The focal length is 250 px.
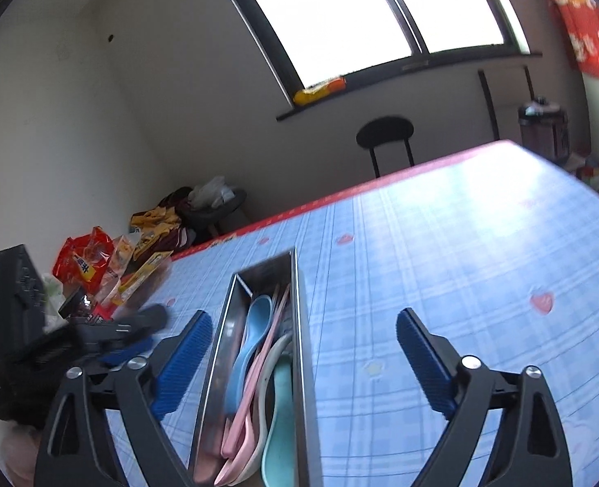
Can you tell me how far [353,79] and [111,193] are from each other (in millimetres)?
1264

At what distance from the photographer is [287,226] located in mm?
489

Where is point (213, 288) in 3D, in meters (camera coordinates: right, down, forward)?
(-0.150, 0.078, 0.414)

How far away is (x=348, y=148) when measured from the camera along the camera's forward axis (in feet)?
3.651

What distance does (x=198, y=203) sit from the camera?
110.8 centimetres

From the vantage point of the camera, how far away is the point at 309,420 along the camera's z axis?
0.446 ft

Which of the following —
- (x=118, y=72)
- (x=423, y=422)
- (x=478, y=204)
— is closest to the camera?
(x=423, y=422)

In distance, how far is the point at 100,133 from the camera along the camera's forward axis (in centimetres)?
90.2

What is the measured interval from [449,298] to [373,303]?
0.076m

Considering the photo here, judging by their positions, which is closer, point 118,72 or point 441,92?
point 441,92

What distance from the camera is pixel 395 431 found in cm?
12.7

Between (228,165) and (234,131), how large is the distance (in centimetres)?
18.6

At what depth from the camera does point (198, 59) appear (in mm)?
960

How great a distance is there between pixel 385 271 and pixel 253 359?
16.7 centimetres

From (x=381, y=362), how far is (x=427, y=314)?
2.35 inches

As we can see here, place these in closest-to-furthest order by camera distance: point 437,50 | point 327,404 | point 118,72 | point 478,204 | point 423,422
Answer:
1. point 423,422
2. point 327,404
3. point 478,204
4. point 437,50
5. point 118,72

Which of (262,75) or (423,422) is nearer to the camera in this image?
(423,422)

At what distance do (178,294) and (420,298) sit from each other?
0.432 metres

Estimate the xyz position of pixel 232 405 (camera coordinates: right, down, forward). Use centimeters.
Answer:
(-5.5, 13.2, 16.9)

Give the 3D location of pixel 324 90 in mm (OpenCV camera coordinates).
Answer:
(108, -686, 979)

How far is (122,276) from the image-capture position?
81.5 centimetres

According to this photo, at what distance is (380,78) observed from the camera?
0.913m

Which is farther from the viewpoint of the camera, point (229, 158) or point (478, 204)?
point (229, 158)
